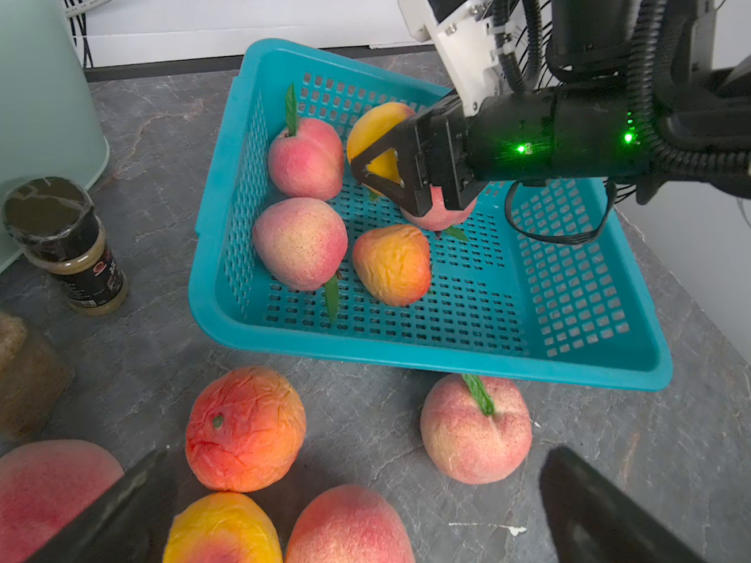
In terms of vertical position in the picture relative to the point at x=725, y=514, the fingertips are further up.
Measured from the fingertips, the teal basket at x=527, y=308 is 14 inches away.
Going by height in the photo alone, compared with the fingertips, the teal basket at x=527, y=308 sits higher.
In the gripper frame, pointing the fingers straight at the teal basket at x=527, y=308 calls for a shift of 7 inches right and 6 inches down.
